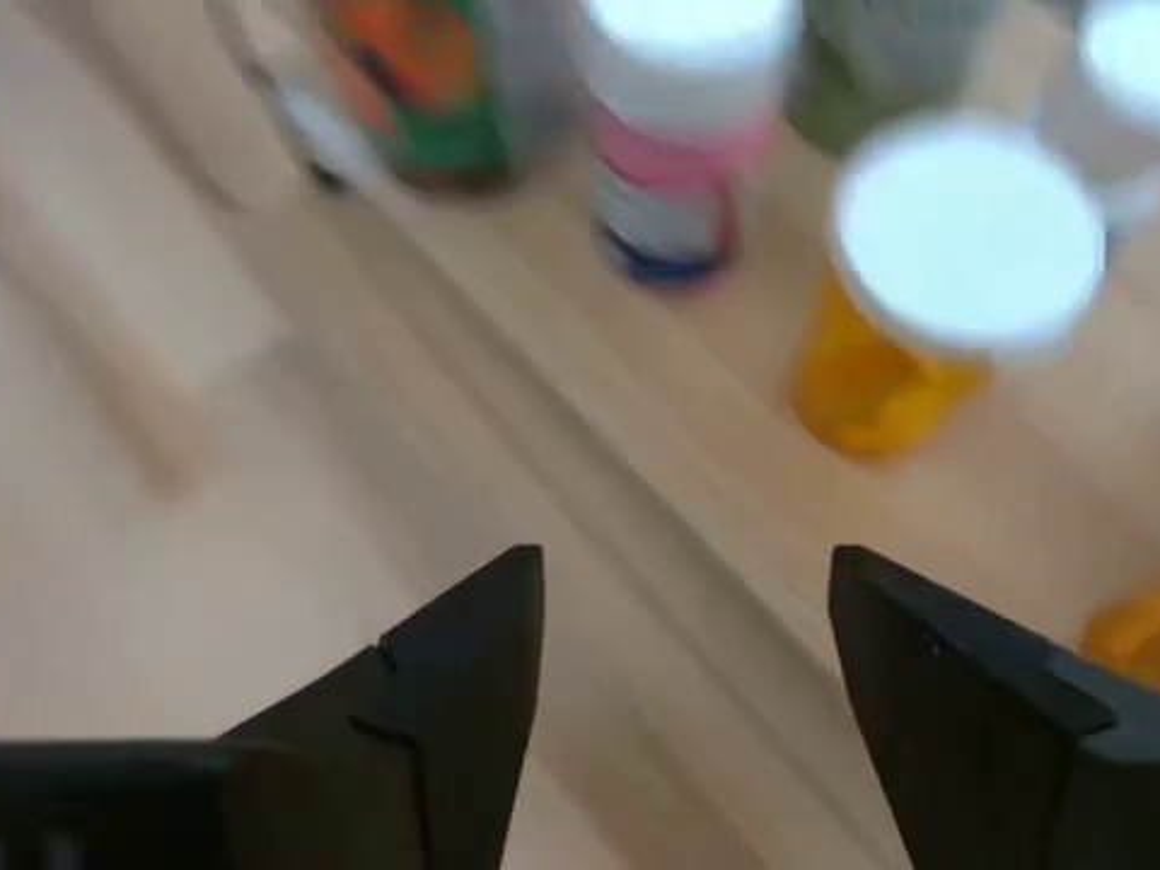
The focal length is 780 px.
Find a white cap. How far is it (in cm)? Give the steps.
Pixel: (970, 233)
Endpoints: (834, 236), (1103, 236)
Size in the image = 1103 - 834 = 269 px
Real size ≈ 4.6 cm
Distance = focal length · real size / size in the image = 780 · 4.6 / 269 = 13.3 cm
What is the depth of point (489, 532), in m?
0.229
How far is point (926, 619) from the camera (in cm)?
8.0
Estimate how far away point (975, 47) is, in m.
0.188
